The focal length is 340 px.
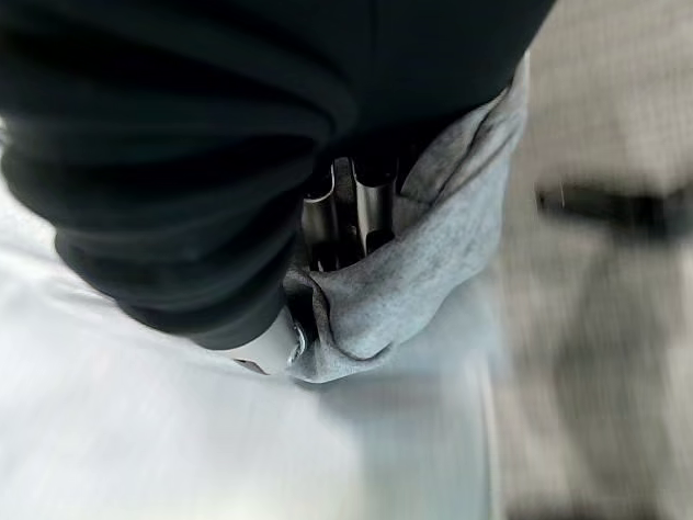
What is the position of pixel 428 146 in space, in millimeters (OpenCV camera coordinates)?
(19, -27, 84)

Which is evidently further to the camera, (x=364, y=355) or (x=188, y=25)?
(x=364, y=355)

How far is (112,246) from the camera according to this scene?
0.05m

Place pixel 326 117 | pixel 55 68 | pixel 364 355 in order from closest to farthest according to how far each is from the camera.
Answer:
pixel 55 68
pixel 326 117
pixel 364 355

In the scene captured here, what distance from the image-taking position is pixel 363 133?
8.0 centimetres

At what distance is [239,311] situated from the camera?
0.230ft

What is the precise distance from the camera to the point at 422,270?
8.6cm

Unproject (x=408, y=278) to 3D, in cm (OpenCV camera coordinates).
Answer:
(1.5, 0.5, 8.6)

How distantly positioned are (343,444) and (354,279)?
103 mm

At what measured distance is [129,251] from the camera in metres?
0.05

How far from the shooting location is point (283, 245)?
69 mm

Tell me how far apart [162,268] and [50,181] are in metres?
0.02

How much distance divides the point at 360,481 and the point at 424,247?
0.423 ft

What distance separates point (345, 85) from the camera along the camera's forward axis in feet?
0.21

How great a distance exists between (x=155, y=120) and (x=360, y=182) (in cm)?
5.8

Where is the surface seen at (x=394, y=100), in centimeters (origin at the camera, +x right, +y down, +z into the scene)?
(1.0, -3.4, 7.7)

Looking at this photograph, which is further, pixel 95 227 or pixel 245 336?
pixel 245 336

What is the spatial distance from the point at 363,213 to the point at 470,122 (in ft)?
0.11

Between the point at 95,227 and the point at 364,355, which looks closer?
the point at 95,227

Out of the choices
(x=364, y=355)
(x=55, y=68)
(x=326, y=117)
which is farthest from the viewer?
(x=364, y=355)

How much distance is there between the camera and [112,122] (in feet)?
0.13

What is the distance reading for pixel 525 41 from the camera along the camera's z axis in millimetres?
76

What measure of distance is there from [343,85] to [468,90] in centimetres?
3.3
